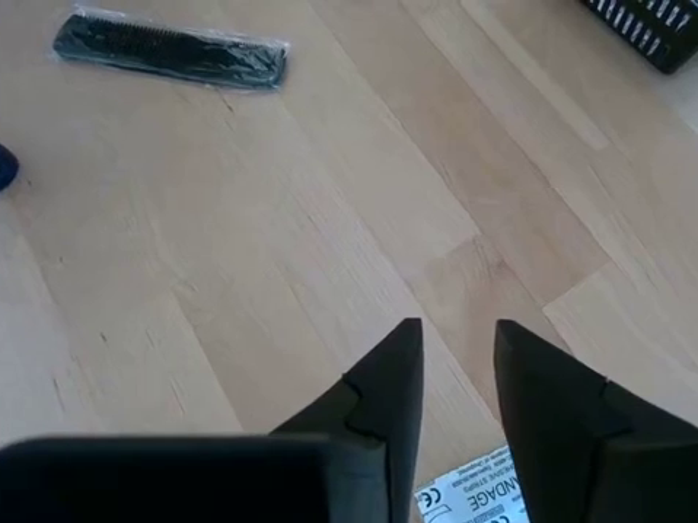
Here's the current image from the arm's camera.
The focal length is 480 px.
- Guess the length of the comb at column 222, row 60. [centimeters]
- Physically, the comb at column 222, row 60 is about 12.8 centimeters in length.
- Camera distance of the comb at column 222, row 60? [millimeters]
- The camera sees the comb at column 222, row 60 at a depth of 264 millimeters.
